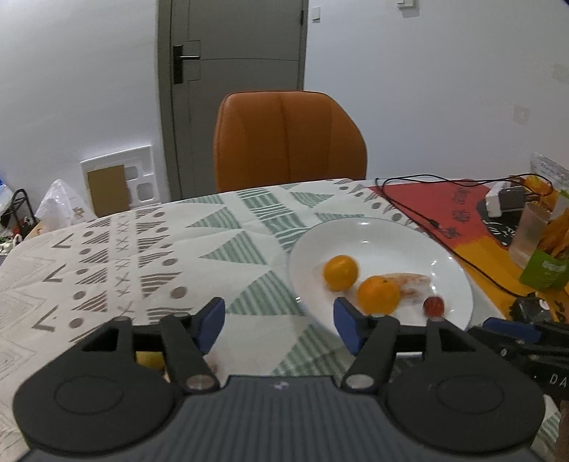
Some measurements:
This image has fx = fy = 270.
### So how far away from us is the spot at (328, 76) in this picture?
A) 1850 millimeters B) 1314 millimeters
B

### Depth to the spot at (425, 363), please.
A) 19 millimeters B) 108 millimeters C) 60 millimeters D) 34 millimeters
C

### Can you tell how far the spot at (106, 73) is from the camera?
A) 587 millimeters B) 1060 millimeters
B

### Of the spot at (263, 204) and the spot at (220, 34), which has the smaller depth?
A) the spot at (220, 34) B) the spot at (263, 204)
B

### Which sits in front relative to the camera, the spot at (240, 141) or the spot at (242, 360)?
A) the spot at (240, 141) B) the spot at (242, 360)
B

